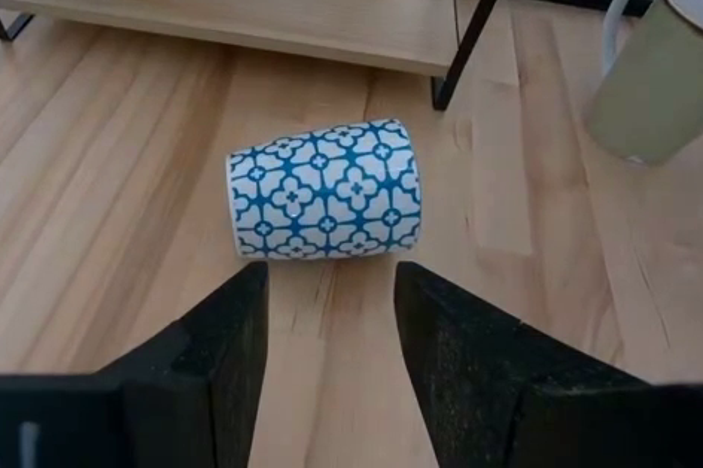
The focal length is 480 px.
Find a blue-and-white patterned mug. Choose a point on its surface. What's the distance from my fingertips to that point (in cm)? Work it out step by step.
Where the fingertips would meet: at (340, 288), depth ≈ 11.0 cm
Blue-and-white patterned mug: at (325, 210), depth ≈ 26.6 cm
Forward = object depth − fingertip depth = 26.6 − 11.0 = 15.6 cm
Right of the fingertips ≈ 0.6 cm
Down from the fingertips ≈ -1.6 cm
Total distance = √(forward² + right² + down²) = √(15.6² + 0.6² + (-1.6)²) = 15.7 cm
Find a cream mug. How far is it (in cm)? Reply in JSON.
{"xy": [679, 57], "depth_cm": 33.0}
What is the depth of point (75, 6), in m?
0.40
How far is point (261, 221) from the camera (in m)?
0.27
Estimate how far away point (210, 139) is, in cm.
38.2
